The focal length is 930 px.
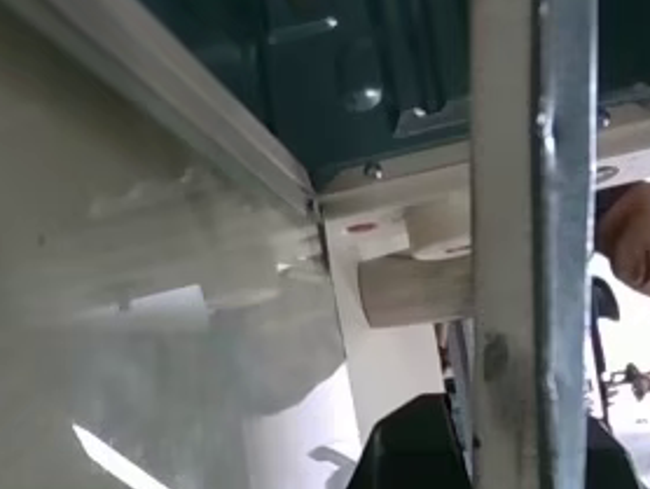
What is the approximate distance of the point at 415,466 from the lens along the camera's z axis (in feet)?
0.248

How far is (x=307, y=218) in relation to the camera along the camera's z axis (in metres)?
0.389

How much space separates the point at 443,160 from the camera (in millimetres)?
381

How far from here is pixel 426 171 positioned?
15.08 inches

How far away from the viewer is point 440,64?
37.1cm
